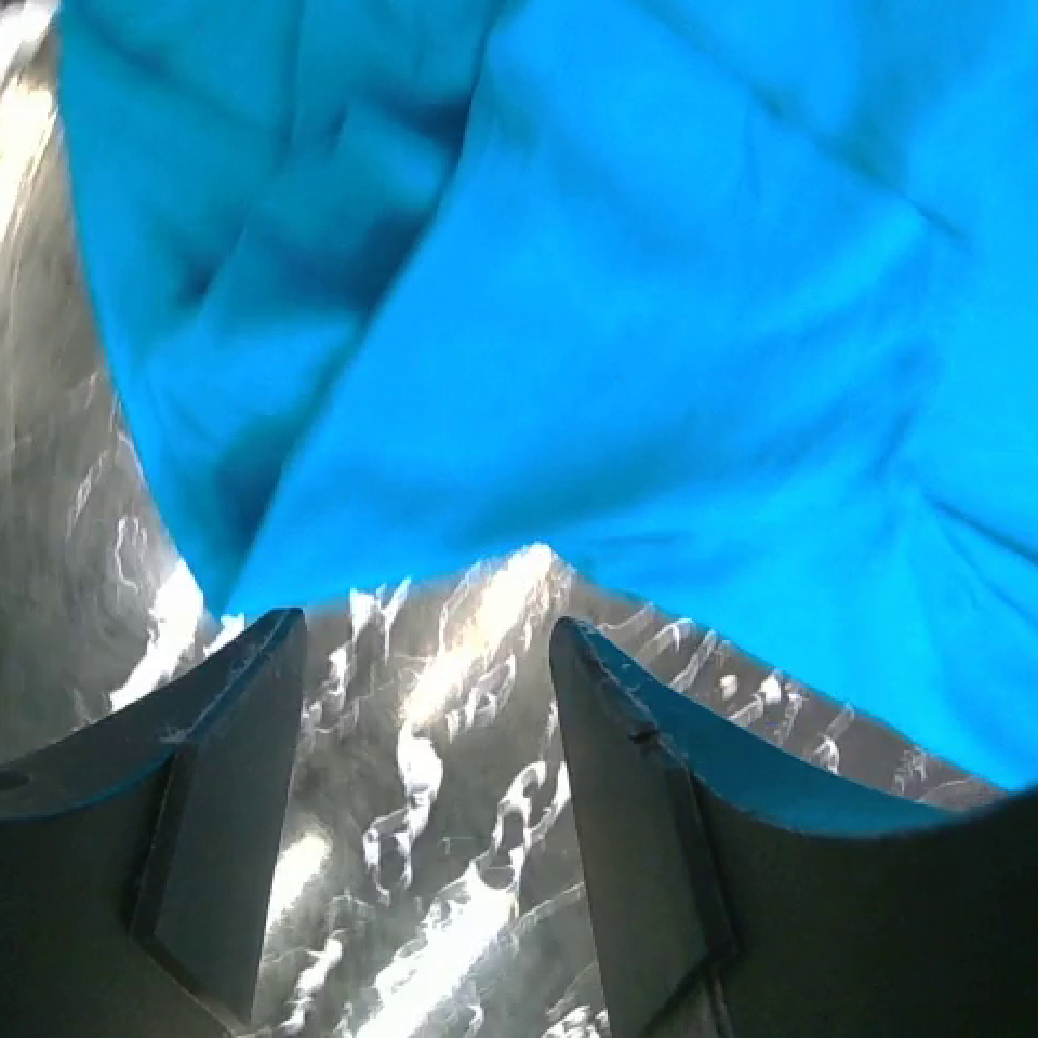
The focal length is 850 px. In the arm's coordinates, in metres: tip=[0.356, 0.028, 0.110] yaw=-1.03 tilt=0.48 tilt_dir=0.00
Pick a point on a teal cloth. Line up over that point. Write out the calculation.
Teal cloth: at (723, 301)
Spot straight below the gripper: (354, 473)
Gap right in the picture ≈ 0.107 m
Gap up in the picture ≈ 0.037 m
Picture right, in the arm's axes = (cos(yaw), sin(yaw)) = (cos(-1.03), sin(-1.03)) = (0.515, -0.857)
Picture up, in the arm's axes = (-sin(yaw), cos(yaw)) = (0.857, 0.515)
Move = gap right × picture right + gap up × picture up = 0.107 × (0.515, -0.857) + 0.037 × (0.857, 0.515) = (0.087, -0.073) m
Goal = tip + move = (0.356, 0.028) + (0.087, -0.073) = (0.443, -0.045) m
Distance to move = √(0.087² + (-0.073)²) = 0.114 m
Lined up before the move (within 0.02 m)? 0.114 ≥ 0.02, so no
